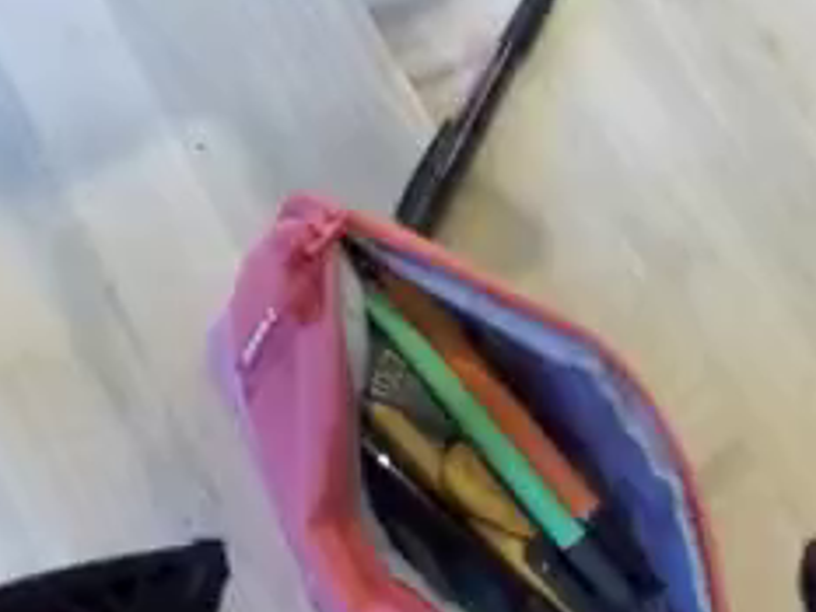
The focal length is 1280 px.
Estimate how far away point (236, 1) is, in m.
0.502
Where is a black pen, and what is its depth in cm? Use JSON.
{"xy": [436, 176], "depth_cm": 48.7}
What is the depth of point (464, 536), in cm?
42.7
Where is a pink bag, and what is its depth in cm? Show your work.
Position in the image: (288, 333)
Opposite edges: (309, 580), (644, 389)
Size in pixels = √((644 - 309)² + (580 - 389)²) = 386 px
Actual size ≈ 11.4 cm
Distance from the camera = focal length · actual size / size in pixels = 1280 · 11.4 / 386 = 37.8 cm
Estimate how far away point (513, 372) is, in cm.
41.9
